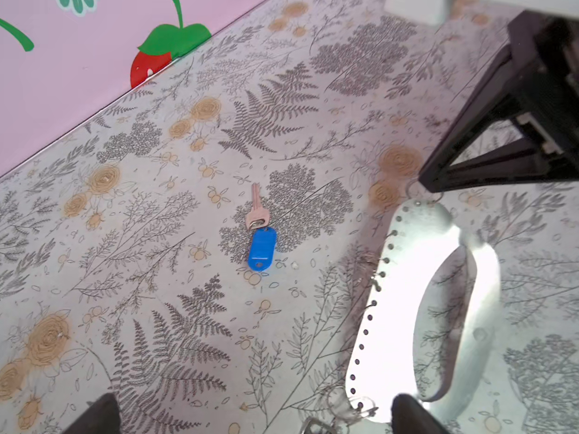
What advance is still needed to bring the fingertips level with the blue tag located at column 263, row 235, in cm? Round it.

Close to 19 cm.

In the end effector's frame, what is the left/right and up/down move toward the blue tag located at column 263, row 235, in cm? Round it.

The gripper should go 1 cm right and 4 cm down.

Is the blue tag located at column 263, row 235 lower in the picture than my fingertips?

No.

